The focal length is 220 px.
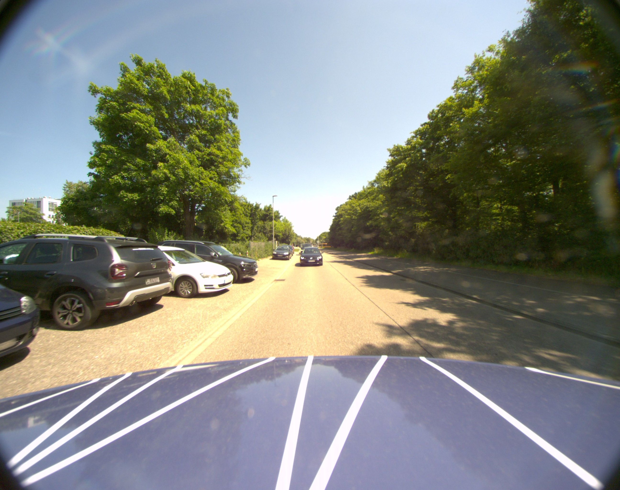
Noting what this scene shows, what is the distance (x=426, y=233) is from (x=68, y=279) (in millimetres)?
23609

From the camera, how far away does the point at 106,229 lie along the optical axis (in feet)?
59.5

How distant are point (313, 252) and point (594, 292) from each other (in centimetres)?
1535

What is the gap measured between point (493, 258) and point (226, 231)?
18.2 metres

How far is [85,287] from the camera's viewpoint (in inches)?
148

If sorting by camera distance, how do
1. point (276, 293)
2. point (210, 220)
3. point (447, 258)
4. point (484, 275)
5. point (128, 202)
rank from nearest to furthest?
point (276, 293)
point (484, 275)
point (128, 202)
point (447, 258)
point (210, 220)

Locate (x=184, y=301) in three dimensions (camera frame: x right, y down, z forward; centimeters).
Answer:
(-361, 154, 619)

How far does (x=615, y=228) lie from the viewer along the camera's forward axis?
6.76m

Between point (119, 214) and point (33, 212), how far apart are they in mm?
102182

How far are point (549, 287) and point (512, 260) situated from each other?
18.3ft

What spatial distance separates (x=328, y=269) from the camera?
564 inches

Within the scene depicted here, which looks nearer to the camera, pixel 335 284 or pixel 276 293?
pixel 276 293

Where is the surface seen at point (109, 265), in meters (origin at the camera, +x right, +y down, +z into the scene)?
(-3.66, 0.32, 3.96)

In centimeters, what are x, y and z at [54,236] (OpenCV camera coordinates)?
(-897, -38, 761)

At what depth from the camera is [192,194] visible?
46.3 ft

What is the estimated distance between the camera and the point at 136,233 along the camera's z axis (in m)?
21.8

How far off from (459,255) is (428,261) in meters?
2.81

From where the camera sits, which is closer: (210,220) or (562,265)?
(562,265)

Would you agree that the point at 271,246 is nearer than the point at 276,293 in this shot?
No

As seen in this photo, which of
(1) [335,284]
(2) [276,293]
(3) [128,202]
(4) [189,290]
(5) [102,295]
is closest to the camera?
(5) [102,295]

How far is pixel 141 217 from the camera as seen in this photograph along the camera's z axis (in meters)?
17.0

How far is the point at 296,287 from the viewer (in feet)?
29.5

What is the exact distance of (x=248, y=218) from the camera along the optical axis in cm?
6049
